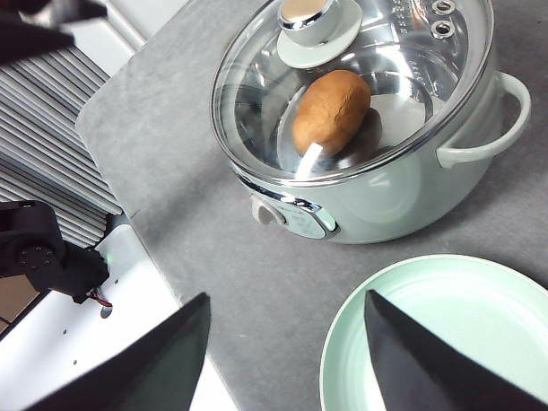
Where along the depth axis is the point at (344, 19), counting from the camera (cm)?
That's 29.9 centimetres.
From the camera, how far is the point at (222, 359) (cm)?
About 41.7 centimetres.
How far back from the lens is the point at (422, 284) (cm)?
About 34.8 centimetres.
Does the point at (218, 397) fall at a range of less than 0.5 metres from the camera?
Yes.
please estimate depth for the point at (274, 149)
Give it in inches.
About 16.9 inches.
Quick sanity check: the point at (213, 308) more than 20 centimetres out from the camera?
Yes.
